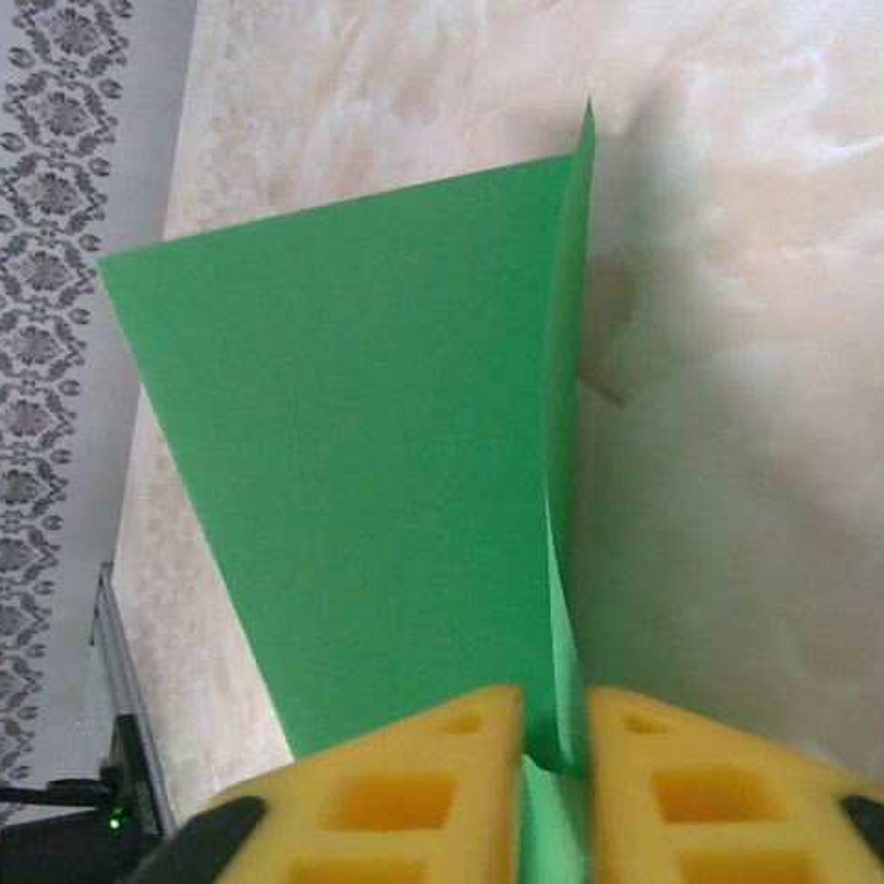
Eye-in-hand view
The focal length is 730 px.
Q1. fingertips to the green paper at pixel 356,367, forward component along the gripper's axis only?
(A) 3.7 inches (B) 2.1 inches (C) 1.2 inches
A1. B

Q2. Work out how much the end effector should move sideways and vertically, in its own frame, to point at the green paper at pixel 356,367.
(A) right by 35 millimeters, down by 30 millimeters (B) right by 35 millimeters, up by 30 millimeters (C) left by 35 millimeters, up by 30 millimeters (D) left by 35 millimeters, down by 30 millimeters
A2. C

